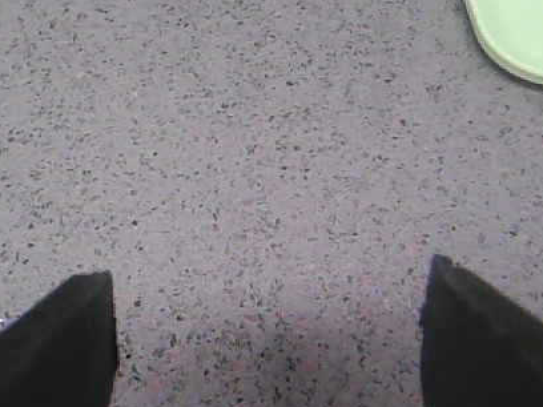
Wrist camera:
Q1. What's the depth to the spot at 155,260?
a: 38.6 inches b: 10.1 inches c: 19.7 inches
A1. b

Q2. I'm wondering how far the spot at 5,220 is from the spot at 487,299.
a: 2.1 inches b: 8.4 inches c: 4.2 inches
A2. b

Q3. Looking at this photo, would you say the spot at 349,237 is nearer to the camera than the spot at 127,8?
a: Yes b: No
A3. a

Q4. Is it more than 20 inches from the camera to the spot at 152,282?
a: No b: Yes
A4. a

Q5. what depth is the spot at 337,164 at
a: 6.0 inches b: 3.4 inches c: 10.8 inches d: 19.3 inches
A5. c

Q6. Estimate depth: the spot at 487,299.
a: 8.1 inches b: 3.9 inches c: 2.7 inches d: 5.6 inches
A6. b

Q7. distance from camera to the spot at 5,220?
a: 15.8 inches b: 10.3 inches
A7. b

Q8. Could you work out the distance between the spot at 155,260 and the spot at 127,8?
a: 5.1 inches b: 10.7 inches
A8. a

